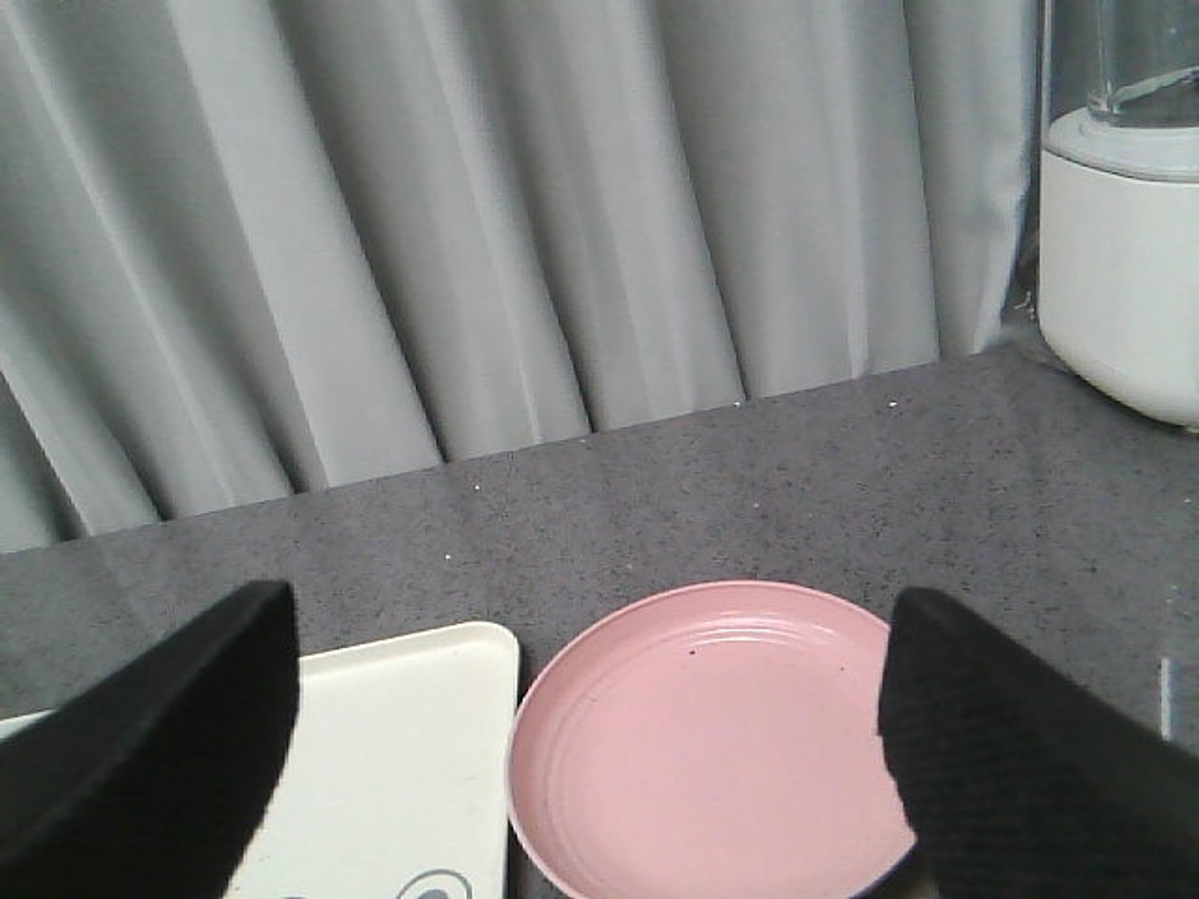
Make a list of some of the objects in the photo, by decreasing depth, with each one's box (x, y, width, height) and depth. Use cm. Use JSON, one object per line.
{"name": "gray curtain", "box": [0, 0, 1036, 551], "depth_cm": 69.5}
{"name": "white kitchen appliance", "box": [1038, 0, 161, 429], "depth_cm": 56.7}
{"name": "white cutting board", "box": [225, 622, 294, 277], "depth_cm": 46.7}
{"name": "pink plate", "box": [508, 581, 406, 318], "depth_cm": 44.3}

